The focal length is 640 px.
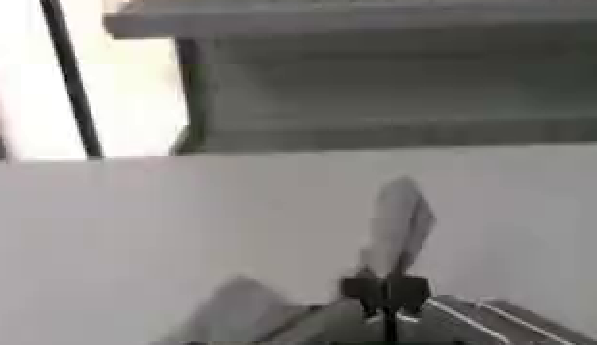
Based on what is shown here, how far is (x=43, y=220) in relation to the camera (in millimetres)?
373

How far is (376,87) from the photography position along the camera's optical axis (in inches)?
51.65

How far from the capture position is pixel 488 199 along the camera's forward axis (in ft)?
1.114

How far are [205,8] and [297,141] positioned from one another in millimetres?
489

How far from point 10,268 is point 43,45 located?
1.477 metres

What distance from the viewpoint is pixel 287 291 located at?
0.972ft

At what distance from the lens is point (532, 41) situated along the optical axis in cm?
120.4

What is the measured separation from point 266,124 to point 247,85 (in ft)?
0.312

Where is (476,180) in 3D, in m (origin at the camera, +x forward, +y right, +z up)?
(0.356, 0.102, -0.004)

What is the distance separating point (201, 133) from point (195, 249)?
1109mm

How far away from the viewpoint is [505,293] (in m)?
0.276

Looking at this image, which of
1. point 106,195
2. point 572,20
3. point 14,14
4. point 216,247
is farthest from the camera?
point 14,14

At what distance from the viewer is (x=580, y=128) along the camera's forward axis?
124.1 cm

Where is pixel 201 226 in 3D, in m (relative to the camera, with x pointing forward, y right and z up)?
(0.350, -0.051, -0.029)

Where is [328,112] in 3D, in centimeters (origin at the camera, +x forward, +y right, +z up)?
(136.0, 6.7, 12.7)

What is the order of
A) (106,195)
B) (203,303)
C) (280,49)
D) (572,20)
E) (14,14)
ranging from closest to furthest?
(203,303)
(106,195)
(572,20)
(280,49)
(14,14)

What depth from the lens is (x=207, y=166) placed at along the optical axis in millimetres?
404

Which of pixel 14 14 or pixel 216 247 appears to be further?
pixel 14 14

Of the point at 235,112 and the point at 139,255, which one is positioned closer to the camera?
the point at 139,255

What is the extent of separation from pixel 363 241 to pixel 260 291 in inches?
2.37

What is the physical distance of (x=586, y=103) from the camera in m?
1.246

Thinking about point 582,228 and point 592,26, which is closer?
point 582,228

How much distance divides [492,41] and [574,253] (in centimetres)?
100.4
